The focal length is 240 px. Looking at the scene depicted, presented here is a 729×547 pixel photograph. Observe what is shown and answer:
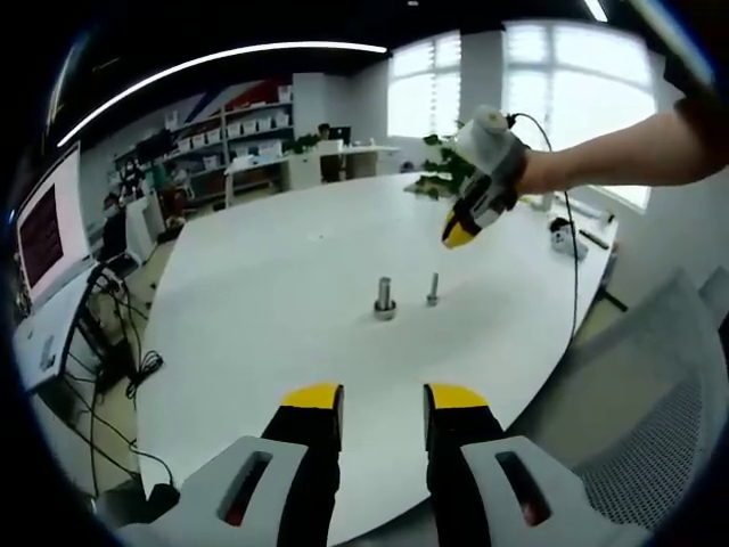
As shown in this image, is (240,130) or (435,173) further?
(240,130)

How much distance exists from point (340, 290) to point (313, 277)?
7.3cm

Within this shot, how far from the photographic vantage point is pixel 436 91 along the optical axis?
8.927 feet

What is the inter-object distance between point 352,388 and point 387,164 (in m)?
3.289

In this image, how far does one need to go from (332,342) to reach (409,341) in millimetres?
113

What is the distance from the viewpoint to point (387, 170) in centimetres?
312.6

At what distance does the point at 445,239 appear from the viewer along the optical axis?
0.343 m

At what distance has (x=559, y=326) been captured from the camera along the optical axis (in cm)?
35.1

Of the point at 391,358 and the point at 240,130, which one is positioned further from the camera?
the point at 240,130

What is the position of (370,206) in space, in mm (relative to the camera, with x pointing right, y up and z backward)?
(-30, 254, -830)

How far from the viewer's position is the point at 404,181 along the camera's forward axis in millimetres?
1200

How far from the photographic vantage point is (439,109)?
2.858m

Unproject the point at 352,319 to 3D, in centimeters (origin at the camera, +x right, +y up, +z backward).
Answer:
(-4.2, -6.5, -37.9)

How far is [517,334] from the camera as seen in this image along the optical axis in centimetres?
34.5

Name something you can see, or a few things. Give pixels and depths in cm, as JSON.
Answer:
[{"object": "thick post", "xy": [385, 299], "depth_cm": 36.3}, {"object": "thin stud", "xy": [433, 288], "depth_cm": 39.6}]

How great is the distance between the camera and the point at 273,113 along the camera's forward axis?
3.946m

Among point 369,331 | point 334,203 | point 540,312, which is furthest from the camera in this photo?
point 334,203

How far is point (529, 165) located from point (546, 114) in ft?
8.154
